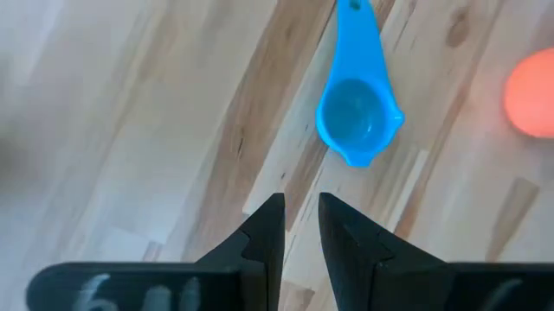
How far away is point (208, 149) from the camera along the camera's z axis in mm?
220

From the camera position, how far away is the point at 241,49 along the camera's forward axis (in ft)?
0.720

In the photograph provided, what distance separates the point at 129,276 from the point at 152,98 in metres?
0.201

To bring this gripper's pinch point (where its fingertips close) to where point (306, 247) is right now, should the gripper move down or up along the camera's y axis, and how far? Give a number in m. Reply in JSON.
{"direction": "down", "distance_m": 0.057}

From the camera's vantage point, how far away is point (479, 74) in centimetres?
25.3

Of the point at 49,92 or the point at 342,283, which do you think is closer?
the point at 342,283

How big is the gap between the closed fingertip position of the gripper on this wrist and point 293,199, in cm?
12.5

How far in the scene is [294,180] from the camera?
0.233m

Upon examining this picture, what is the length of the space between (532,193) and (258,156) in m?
0.270

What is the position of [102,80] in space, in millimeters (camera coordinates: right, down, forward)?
(-130, -57, 205)

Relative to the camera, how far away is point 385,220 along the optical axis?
0.248 meters

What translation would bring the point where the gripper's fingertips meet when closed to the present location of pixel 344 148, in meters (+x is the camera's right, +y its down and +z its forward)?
(0.038, -0.026, 0.096)

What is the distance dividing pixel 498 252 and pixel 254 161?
0.252 m

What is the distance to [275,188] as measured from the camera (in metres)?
0.231

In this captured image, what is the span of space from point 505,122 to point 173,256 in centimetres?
31.9

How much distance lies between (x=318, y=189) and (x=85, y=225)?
0.600 feet

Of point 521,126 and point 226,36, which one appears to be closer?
point 226,36

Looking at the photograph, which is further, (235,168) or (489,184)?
(489,184)

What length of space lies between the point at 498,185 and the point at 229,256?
0.982ft

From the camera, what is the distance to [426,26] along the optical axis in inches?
9.53

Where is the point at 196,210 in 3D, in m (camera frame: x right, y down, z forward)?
(-0.066, 0.042, 0.222)

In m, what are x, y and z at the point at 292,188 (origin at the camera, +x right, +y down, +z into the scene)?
(0.011, 0.026, 0.233)

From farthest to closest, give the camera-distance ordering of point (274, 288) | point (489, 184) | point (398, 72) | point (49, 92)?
point (489, 184)
point (398, 72)
point (49, 92)
point (274, 288)

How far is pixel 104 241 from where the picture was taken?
213 mm

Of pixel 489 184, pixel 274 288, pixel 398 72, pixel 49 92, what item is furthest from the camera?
pixel 489 184

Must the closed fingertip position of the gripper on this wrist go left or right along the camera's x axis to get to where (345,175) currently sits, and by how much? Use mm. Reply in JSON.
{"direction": "right", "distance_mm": 47}

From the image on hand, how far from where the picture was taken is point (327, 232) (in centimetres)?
9.2
